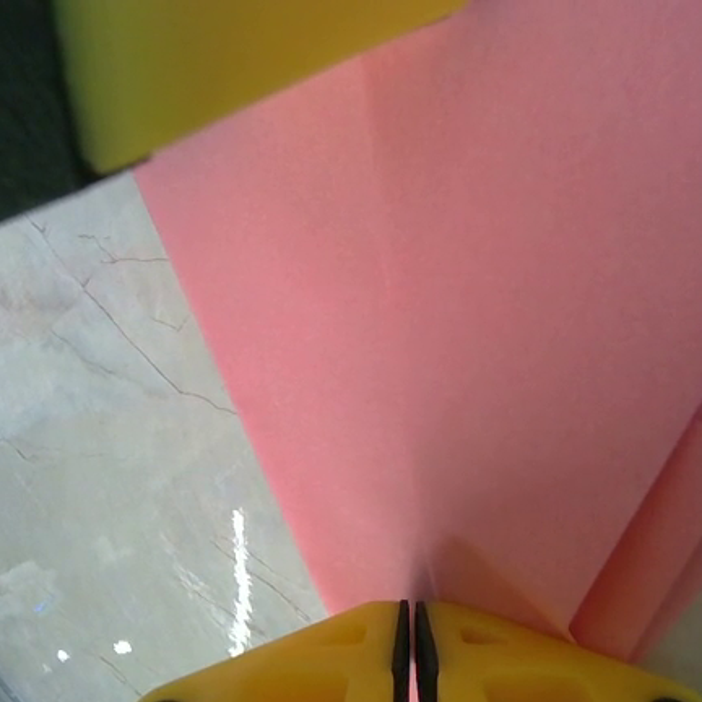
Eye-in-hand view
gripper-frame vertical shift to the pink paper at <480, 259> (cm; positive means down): -5.5
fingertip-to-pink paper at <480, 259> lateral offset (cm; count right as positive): 0.6
